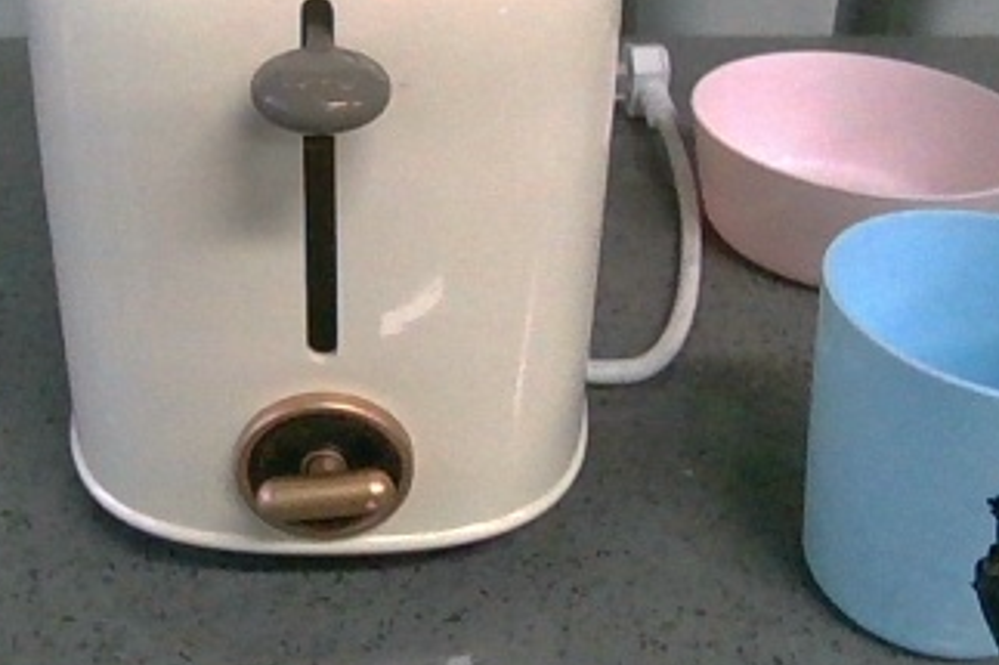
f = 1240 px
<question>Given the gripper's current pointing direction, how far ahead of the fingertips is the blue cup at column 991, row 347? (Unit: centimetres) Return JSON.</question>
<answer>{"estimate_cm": 17}</answer>
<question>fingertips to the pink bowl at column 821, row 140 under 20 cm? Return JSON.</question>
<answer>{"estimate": false}</answer>
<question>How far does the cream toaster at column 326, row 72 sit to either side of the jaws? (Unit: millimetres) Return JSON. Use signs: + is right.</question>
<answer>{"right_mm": -12}</answer>
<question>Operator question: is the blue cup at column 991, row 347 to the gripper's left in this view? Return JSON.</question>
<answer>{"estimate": false}</answer>
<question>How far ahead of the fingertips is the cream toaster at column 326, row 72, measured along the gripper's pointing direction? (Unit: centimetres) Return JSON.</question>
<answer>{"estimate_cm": 12}</answer>
